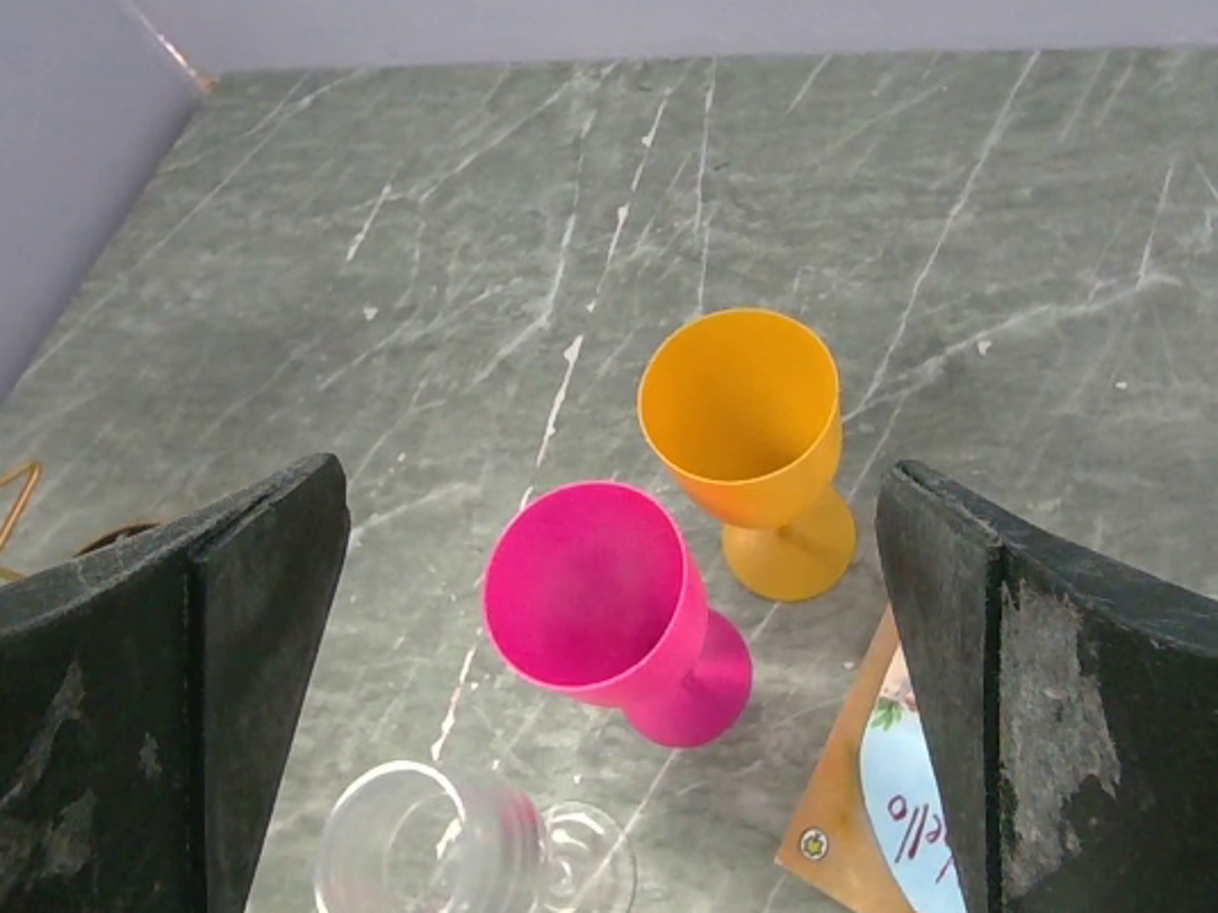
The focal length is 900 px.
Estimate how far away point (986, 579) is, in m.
0.10
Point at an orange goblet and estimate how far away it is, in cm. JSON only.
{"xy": [743, 385], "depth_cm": 42.3}
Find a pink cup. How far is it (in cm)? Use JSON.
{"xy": [595, 606], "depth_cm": 41.3}
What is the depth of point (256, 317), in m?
0.71
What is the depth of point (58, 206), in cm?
81.3
